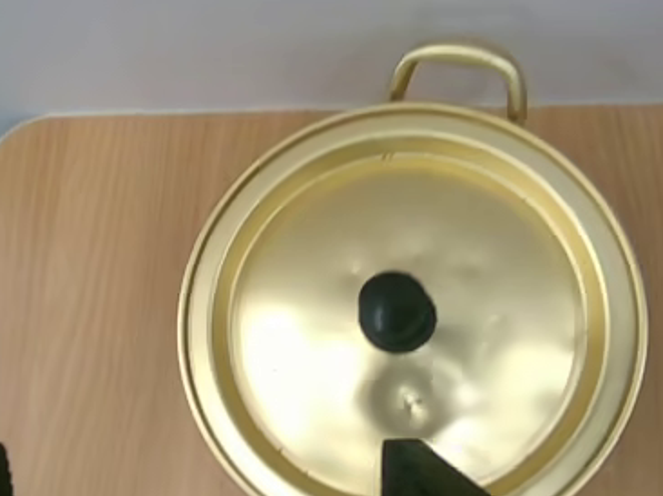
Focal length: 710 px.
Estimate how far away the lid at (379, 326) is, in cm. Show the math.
Real size ≈ 16.9 cm
Endpoints: (183, 363), (637, 278)
Size in pixels = sqrt((637 - 183)^2 + (363 - 278)^2) = 462 px
Distance from the camera = focal length * real size / size in pixels = 710 * 16.9 / 462 = 26.0 cm
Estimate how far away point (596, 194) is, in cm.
25.3
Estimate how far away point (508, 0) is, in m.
0.268
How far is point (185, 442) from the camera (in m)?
0.348
